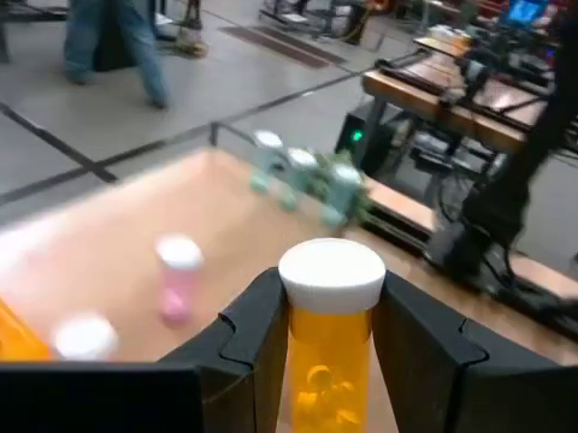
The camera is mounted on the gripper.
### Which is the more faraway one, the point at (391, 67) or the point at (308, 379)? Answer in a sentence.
Of the point at (391, 67) and the point at (308, 379), the more remote from the camera is the point at (391, 67).

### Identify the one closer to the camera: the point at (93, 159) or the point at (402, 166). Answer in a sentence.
Between the point at (402, 166) and the point at (93, 159), the nearer to the camera turns out to be the point at (93, 159).

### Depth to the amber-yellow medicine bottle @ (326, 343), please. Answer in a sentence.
From where the picture was taken, the amber-yellow medicine bottle @ (326, 343) is about 0.09 meters away.

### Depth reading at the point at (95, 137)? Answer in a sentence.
Seen from the camera, the point at (95, 137) lies at a depth of 2.24 meters.

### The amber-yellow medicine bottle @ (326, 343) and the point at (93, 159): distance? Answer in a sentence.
Taking depth into account, the amber-yellow medicine bottle @ (326, 343) and the point at (93, 159) are 2.26 meters apart.

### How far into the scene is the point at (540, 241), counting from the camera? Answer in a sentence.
The range from the camera to the point at (540, 241) is 2.41 meters.

